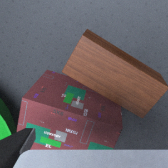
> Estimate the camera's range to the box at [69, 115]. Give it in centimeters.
approx. 18.2 cm
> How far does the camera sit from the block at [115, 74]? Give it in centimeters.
approx. 19.9 cm
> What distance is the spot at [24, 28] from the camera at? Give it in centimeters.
approx. 23.3 cm
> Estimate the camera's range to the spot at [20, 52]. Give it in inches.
approx. 9.7 in
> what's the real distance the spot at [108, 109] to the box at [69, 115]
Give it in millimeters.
approx. 45 mm
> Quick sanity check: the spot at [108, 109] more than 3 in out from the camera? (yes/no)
yes
